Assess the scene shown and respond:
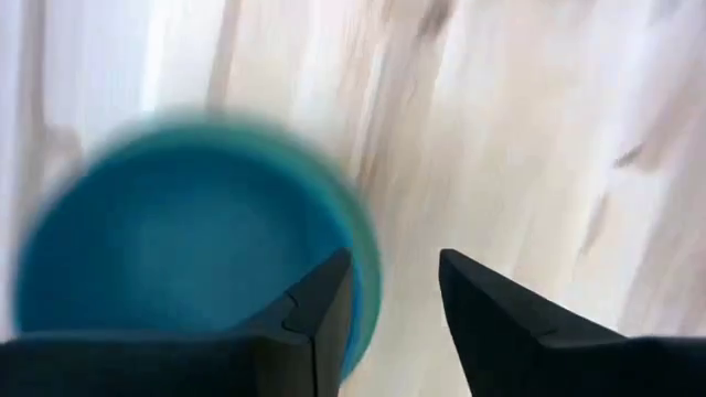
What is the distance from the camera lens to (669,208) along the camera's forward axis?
274 mm

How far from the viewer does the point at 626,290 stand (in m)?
0.277

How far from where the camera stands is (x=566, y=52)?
0.867 ft

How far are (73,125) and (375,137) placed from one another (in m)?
0.222

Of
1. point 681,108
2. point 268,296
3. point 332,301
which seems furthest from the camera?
point 681,108

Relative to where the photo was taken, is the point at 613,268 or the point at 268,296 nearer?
the point at 268,296

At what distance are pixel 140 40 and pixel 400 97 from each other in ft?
0.635

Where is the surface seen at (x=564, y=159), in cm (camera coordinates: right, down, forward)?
(15.8, -3.3, 26.9)

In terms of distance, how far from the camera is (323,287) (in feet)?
0.249

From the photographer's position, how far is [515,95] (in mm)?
266

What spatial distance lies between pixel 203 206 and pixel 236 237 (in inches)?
1.16

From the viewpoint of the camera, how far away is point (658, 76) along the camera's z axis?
267mm

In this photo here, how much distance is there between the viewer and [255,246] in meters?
0.237

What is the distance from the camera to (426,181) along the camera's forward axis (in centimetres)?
26.8

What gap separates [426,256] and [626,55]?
21.3cm

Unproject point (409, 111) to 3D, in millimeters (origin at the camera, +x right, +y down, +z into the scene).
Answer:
(40, -67, 264)

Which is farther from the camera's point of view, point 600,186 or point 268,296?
point 600,186
